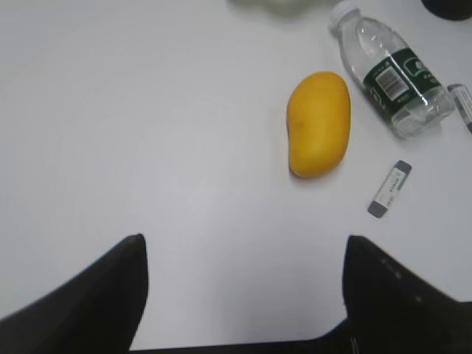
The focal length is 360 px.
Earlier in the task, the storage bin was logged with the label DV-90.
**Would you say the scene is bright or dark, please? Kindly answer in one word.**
Bright

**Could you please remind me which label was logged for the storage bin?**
DV-90

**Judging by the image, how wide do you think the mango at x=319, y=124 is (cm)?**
6.3 centimetres.

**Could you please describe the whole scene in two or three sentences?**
A pale, mostly bare surface is seen from above, with several objects gathered towards the right side, including a yellow-orange rounded item, a clear bottle with a dark green label and a small grey and black item. Parts of other objects are cut off at the top and right edges. Two dark gripper fingers reach in from the bottom of the view.

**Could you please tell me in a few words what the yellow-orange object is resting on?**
A pale, flat surface

